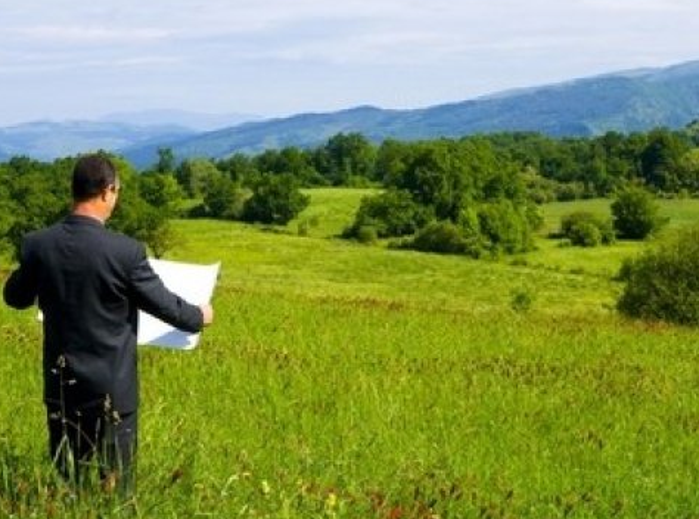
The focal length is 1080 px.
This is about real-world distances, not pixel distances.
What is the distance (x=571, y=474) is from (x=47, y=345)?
4.42m

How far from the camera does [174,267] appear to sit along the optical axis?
690 centimetres

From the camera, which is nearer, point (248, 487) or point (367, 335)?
point (248, 487)

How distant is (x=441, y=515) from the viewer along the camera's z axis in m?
7.03

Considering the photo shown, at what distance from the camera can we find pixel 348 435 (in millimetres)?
9022

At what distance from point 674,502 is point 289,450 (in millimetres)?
2911

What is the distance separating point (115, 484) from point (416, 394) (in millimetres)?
5694

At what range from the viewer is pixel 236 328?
50.7 feet

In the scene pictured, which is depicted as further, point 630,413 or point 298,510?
point 630,413

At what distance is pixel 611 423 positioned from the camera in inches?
422

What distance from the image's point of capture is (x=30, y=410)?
8704 mm

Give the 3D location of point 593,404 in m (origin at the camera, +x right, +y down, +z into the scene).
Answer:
(2.62, 1.56, 11.59)

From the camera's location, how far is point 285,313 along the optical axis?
17267 mm

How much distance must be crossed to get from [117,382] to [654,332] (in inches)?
552

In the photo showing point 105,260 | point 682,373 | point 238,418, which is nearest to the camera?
point 105,260

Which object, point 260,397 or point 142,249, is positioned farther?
point 260,397

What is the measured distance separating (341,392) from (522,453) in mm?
2375

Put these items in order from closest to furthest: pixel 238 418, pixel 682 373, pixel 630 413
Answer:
1. pixel 238 418
2. pixel 630 413
3. pixel 682 373

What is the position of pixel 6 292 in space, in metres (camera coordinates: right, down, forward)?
(-1.91, 0.18, 6.10)

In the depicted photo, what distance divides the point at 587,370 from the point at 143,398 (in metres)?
6.14

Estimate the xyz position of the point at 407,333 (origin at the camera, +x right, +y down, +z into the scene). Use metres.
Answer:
(0.86, 1.09, 15.94)

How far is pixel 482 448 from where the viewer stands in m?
9.08

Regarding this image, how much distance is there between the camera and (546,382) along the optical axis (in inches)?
499
